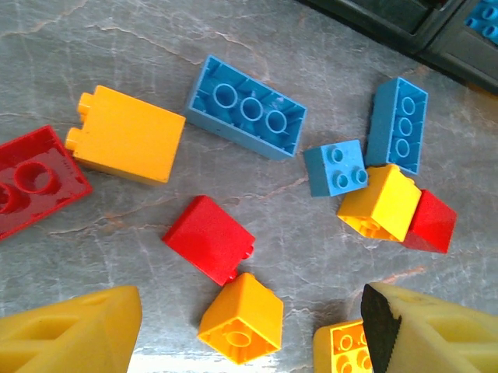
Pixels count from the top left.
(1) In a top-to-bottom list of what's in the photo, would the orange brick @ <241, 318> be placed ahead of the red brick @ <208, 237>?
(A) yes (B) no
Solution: (B) no
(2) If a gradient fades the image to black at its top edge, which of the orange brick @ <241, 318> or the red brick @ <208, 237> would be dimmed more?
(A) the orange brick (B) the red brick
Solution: (B) the red brick
